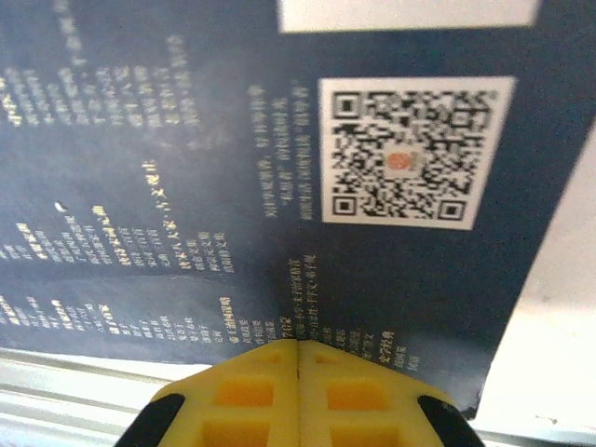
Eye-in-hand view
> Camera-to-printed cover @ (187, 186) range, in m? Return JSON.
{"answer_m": 0.069}
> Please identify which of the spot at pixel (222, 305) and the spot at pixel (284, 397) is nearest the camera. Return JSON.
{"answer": "spot at pixel (284, 397)"}
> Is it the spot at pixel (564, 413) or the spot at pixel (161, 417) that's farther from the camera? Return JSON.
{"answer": "spot at pixel (564, 413)"}
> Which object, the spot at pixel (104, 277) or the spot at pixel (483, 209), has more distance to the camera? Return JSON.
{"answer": "spot at pixel (104, 277)"}
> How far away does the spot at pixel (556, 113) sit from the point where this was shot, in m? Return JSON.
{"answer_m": 0.051}
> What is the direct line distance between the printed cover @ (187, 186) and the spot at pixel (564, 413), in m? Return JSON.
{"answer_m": 0.114}
